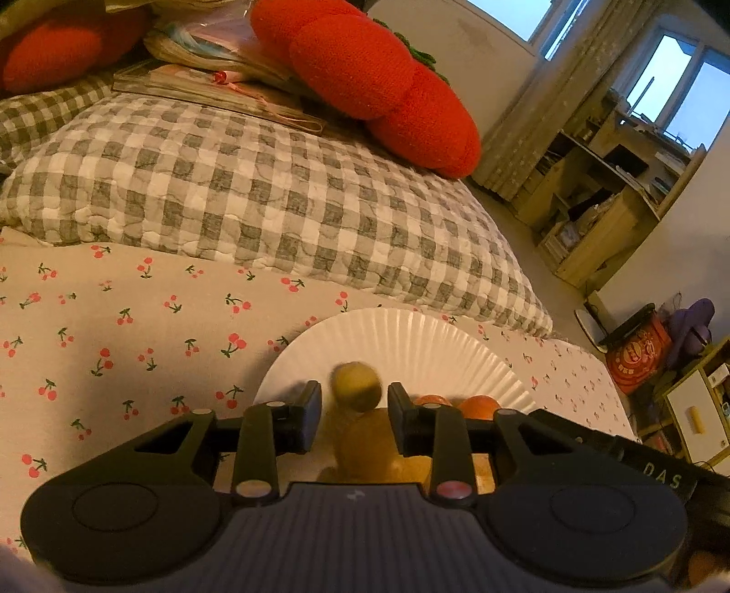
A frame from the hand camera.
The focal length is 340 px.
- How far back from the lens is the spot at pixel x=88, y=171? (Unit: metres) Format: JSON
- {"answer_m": 0.167}
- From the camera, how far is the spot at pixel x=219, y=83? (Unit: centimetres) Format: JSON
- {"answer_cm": 30.0}
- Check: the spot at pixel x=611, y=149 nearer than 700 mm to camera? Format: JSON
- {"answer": false}
